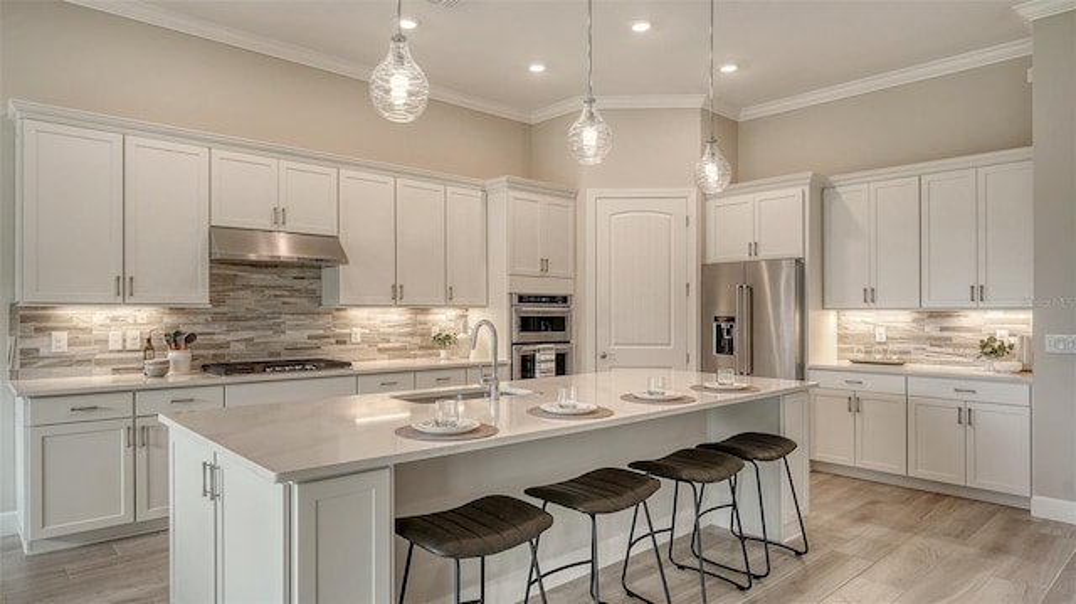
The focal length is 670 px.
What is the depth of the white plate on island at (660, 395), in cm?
306.6
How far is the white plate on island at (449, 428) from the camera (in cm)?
223.0
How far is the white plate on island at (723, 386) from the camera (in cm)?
345.9
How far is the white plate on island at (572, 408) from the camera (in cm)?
264.3
